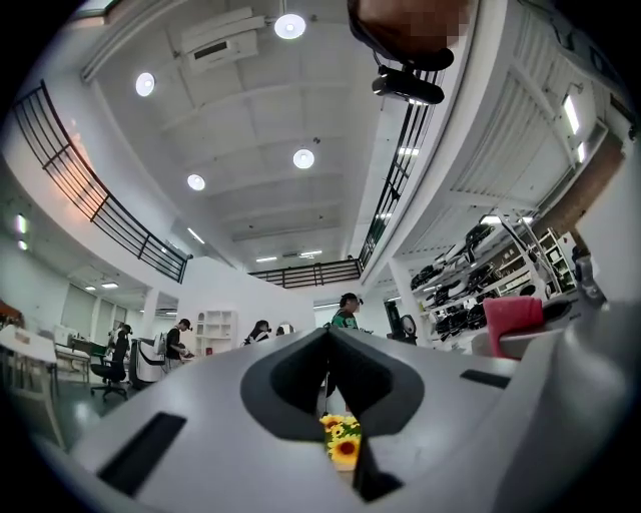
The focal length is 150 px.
the point at (403, 251) camera depth: 10.5 ft
more distant: the point at (257, 217) or the point at (435, 264): The point at (257, 217)
deeper object, the point at (450, 265) vs the point at (359, 142): The point at (359, 142)
lens-to-point at (229, 292) distance: 11.1 ft
viewer distance to the point at (244, 249): 22.1 ft
3D dist the point at (229, 292) to the point at (450, 265): 14.4 ft
true distance the point at (403, 251) to the point at (435, 264): 4.3 ft
